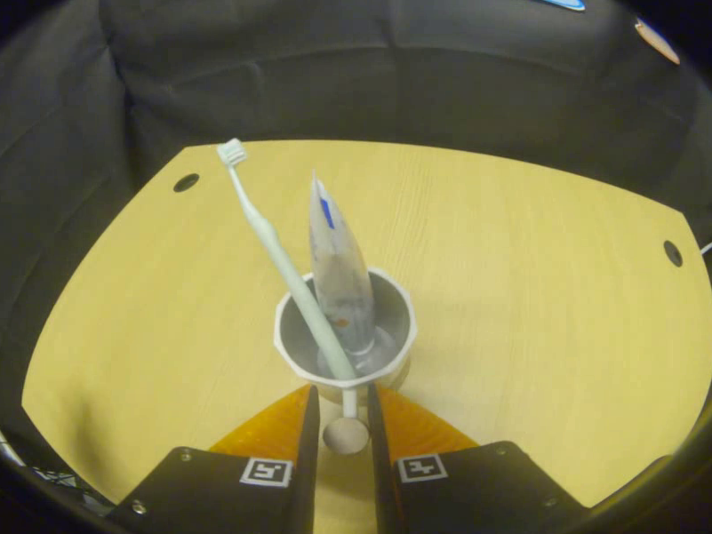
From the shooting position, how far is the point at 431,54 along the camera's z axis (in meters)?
0.343

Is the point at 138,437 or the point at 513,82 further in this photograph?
the point at 513,82

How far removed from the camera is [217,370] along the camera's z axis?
0.741ft

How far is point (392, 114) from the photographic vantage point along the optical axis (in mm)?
477

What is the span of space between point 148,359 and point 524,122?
0.684 m

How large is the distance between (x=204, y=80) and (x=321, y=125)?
0.365 metres

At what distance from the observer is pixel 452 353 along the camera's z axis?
0.713 feet

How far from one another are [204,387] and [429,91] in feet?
1.934

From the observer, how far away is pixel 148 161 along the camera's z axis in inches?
24.49

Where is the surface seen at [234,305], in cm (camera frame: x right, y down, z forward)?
(-12.5, 4.5, 27.2)

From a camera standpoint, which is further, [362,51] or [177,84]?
[177,84]

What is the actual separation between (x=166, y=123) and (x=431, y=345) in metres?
0.851

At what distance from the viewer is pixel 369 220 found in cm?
33.0

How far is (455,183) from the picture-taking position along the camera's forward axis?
361 mm

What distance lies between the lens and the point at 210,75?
492mm

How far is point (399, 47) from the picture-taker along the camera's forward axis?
350 millimetres

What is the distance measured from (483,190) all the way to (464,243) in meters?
0.116

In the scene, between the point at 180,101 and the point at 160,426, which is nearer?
the point at 160,426

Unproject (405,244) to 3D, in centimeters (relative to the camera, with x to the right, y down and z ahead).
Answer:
(5.3, -2.7, 30.1)

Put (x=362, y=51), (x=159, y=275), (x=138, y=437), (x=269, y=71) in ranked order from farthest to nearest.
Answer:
(x=269, y=71) → (x=362, y=51) → (x=159, y=275) → (x=138, y=437)

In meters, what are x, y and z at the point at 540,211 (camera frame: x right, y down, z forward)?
(0.241, -0.079, 0.308)

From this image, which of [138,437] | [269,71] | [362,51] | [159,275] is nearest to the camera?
[138,437]

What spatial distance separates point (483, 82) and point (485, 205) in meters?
0.275
